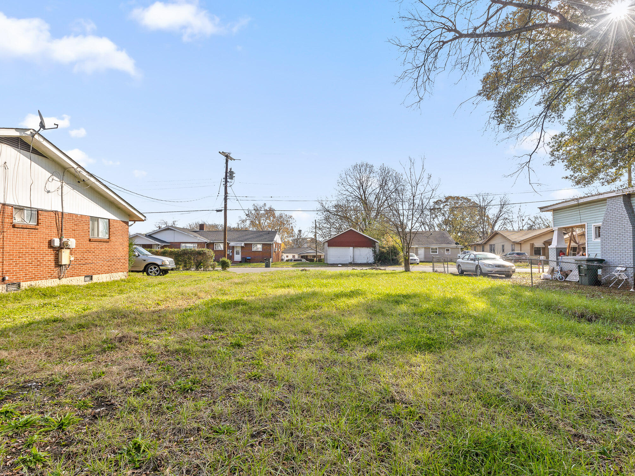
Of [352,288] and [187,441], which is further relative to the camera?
[352,288]

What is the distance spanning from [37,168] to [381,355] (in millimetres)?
12368

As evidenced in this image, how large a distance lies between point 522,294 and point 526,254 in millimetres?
36667

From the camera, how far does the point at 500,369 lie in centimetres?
371

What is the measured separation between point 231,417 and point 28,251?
11.1 meters

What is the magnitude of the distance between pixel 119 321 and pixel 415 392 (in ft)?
19.0

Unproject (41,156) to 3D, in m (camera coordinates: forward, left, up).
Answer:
(10.41, 9.33, 2.76)

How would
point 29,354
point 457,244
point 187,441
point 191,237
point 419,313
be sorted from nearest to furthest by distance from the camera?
point 187,441
point 29,354
point 419,313
point 191,237
point 457,244

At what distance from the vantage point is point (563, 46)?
7.61 meters

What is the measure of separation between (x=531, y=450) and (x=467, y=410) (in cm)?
54

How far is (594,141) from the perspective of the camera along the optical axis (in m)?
9.19

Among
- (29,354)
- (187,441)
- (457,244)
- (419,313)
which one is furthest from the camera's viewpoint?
(457,244)

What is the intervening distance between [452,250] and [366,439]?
49.8 metres

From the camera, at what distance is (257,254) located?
134ft

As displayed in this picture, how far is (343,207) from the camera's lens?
4702 cm

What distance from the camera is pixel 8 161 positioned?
30.1ft

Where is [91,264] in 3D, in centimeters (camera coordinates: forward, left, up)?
(1244, 909, -106)

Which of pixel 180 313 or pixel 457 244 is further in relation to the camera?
pixel 457 244

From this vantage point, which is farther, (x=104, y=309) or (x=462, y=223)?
(x=462, y=223)

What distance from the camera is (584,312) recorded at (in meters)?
6.98

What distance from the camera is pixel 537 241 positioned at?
4065 cm

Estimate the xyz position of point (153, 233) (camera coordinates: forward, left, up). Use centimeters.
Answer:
(3726, 1961, 51)

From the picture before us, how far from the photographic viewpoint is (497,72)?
25.1 ft
